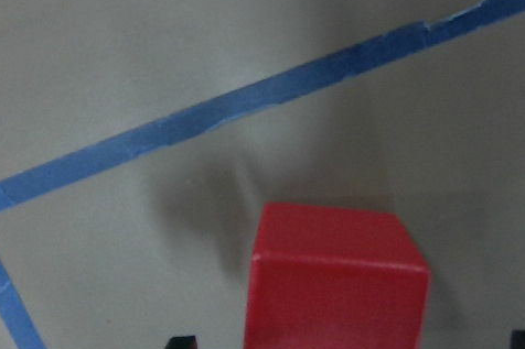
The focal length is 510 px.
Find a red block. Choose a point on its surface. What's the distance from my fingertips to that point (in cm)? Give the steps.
Where the fingertips would meet: at (350, 344), depth ~ 16.0 cm
Red block: at (341, 275), depth ~ 13.5 cm
Ahead = object depth - fingertip depth = 13.5 - 16.0 = -2.5 cm
Right of the fingertips ~ -0.4 cm
Down from the fingertips ~ -2.7 cm
Total distance = sqrt(ahead**2 + right**2 + down**2) = sqrt((-2.5)**2 + (-0.4)**2 + (-2.7)**2) = 3.7 cm
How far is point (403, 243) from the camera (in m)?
0.153
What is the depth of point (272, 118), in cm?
17.3
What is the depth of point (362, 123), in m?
0.175
